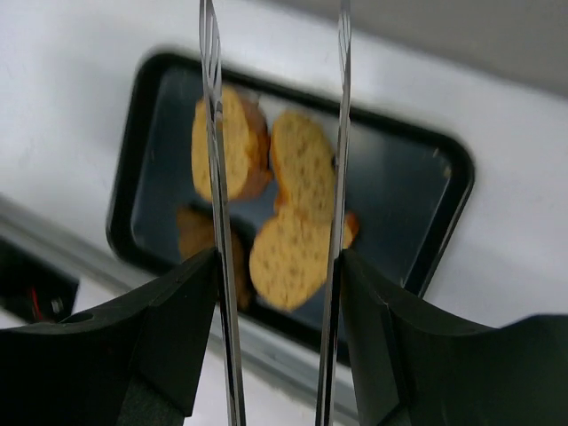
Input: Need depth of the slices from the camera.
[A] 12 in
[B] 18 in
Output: [A]
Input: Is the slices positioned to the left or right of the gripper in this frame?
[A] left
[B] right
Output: [B]
